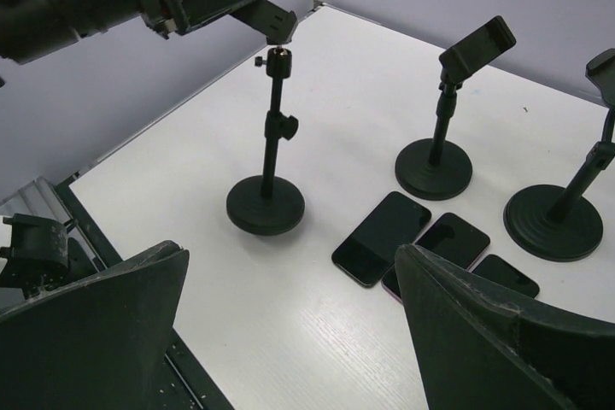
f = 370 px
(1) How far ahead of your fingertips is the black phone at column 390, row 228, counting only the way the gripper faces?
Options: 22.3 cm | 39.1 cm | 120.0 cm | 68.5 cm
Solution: 22.3 cm
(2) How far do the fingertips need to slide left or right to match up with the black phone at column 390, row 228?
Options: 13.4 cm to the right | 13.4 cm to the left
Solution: 13.4 cm to the right
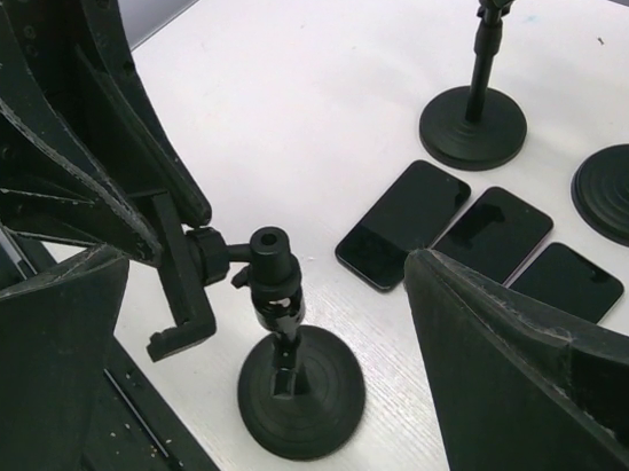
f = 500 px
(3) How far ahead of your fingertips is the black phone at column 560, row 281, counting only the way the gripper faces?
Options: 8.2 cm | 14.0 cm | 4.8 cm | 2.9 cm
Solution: 14.0 cm
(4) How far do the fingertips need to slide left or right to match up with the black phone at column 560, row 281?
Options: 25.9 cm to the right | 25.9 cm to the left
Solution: 25.9 cm to the right
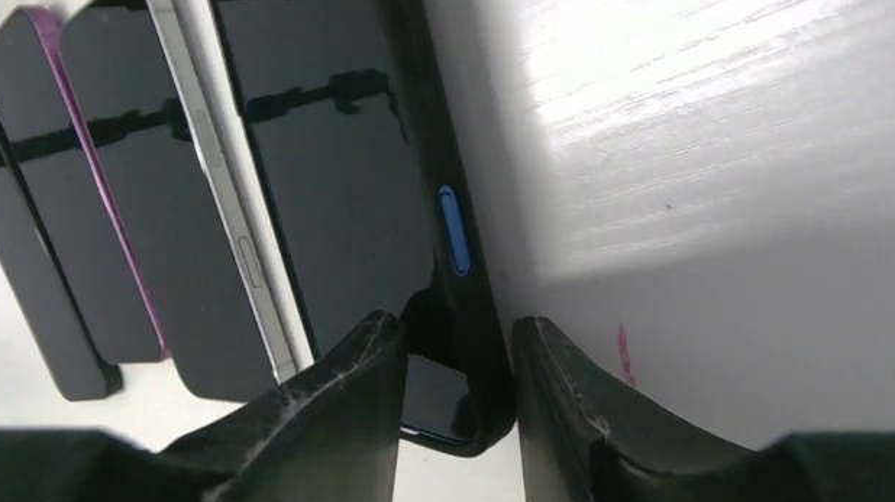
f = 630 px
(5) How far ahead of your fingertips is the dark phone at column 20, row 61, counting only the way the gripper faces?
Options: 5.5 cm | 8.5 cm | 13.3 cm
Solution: 13.3 cm
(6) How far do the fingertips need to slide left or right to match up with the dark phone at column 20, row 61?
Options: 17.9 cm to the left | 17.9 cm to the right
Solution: 17.9 cm to the left
